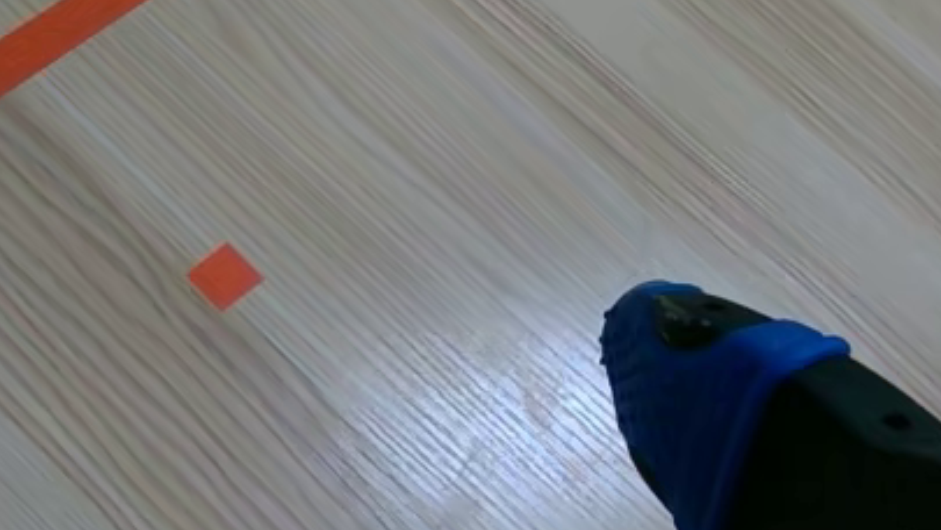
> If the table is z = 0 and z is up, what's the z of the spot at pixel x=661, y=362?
approximately 8.3 in
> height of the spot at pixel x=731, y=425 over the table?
approximately 8.7 in
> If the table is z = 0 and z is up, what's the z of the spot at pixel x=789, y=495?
approximately 8.8 in
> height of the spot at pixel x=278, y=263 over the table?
approximately 0.0 in
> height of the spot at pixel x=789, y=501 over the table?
approximately 8.8 in
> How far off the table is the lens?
approximately 11.8 in
